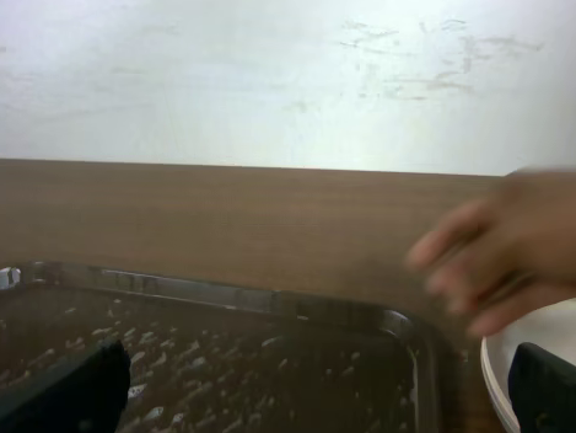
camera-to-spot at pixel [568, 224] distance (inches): 6
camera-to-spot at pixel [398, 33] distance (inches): 20
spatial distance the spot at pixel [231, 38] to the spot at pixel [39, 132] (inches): 14
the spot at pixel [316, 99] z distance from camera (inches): 23
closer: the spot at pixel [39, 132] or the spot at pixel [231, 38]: spot at pixel [231, 38]
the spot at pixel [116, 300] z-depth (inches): 15
